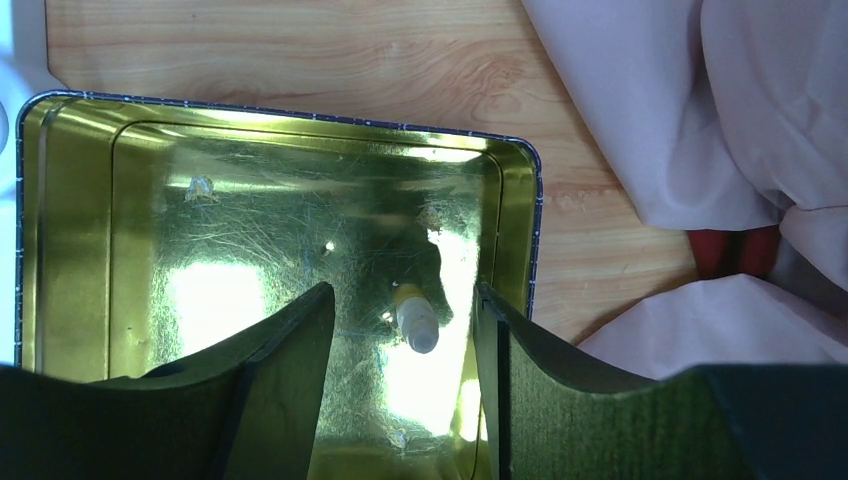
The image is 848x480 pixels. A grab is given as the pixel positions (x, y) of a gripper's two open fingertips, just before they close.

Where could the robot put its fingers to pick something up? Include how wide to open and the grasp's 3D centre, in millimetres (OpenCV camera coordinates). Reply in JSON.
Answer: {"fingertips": [[378, 332], [453, 296]], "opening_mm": 36, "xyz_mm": [-2, 34, 188]}

